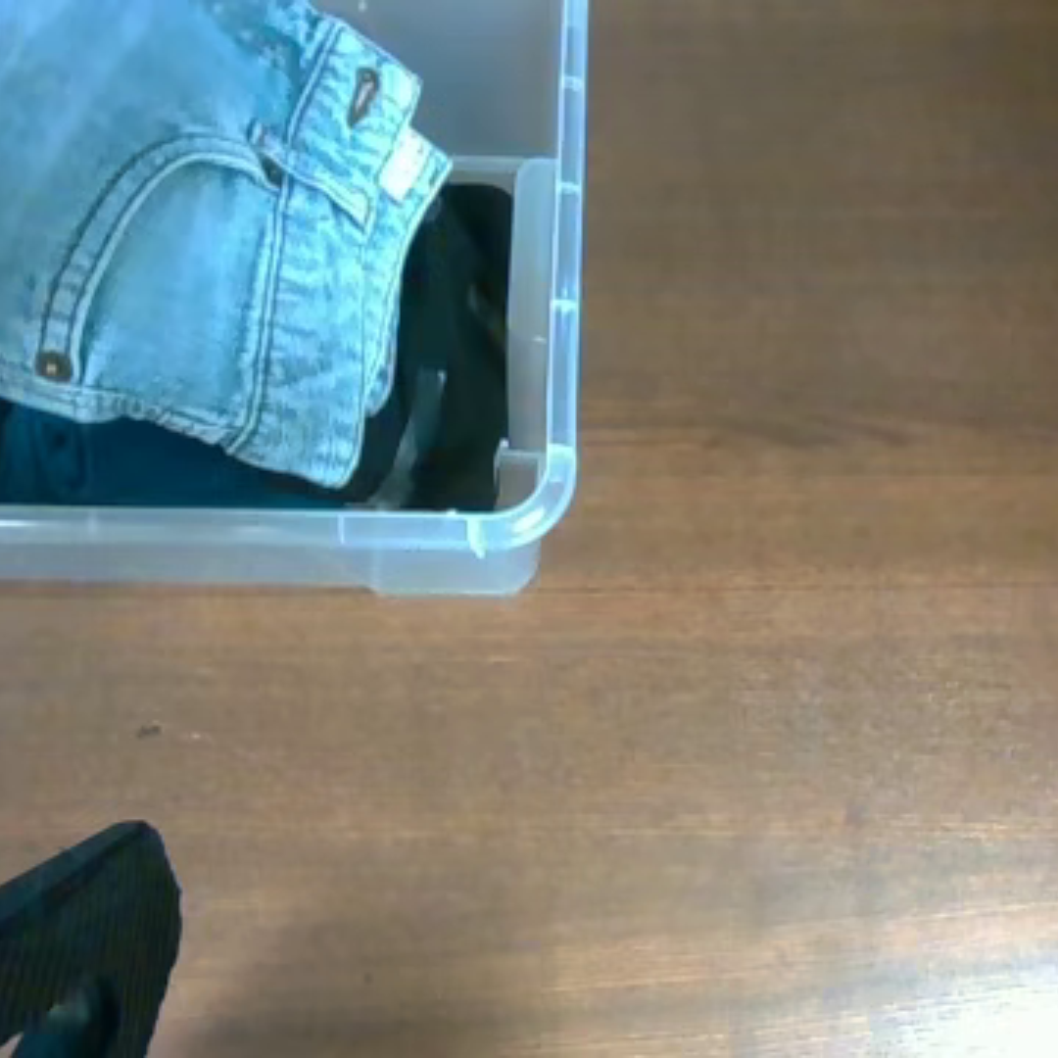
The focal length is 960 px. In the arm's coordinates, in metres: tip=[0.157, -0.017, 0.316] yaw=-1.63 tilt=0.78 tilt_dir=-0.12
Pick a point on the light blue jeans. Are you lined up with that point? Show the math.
Light blue jeans: at (95, 216)
Going straight down, the gripper lands at: (583, 874)
Error right in the picture ≈ -0.163 m
Error up in the picture ≈ 0.197 m
Picture right, in the arm's axes = (cos(yaw), sin(yaw)) = (cos(-1.63), sin(-1.63)) = (-0.059, -0.998)
Picture up, in the arm's axes = (-sin(yaw), cos(yaw)) = (0.998, -0.059)
Move = error right × picture right + error up × picture up = -0.163 × (-0.059, -0.998) + 0.197 × (0.998, -0.059) = (0.206, 0.151) m
New position = tip + move = (0.157, -0.017) + (0.206, 0.151) = (0.363, 0.134) m
Length of the move = √(0.206² + 0.151²) = 0.255 m
Lined up (within 0.02 m)? 0.255 ≥ 0.02, so no
